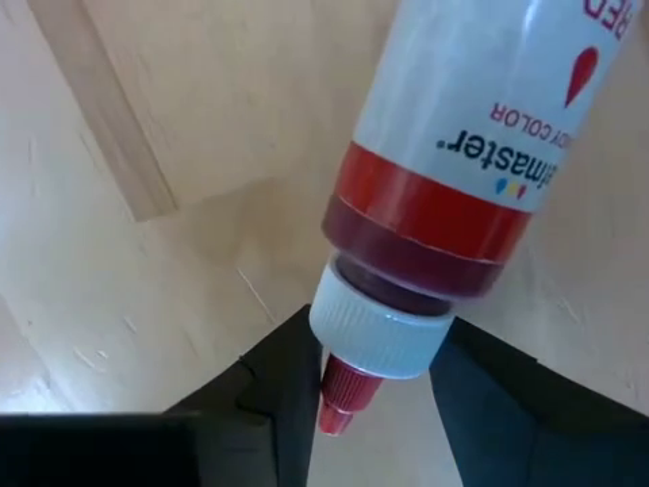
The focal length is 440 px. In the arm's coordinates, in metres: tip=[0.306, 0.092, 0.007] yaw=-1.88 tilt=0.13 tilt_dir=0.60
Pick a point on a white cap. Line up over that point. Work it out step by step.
White cap: pixel (379, 318)
Where the gripper would land: (375, 324)
Gap right in the image ~ 0.001 m
Gap up in the image ~ 0.015 m
Image right, in the arm's axes = (cos(yaw), sin(yaw)) = (cos(-1.88), sin(-1.88)) = (-0.304, -0.953)
Image up, in the arm's axes = (-sin(yaw), cos(yaw)) = (0.953, -0.304)
Move = gap right * image right + gap up * image up = 0.001 * (-0.304, -0.953) + 0.015 * (0.953, -0.304) = (0.014, -0.006) m
Target = tip + move = (0.306, 0.092) + (0.014, -0.006) = (0.320, 0.086) m
Distance to move = sqrt(0.014**2 + (-0.006)**2) = 0.015 m
Lined up before moving (within 0.02 m)? 0.015 < 0.02, so yes
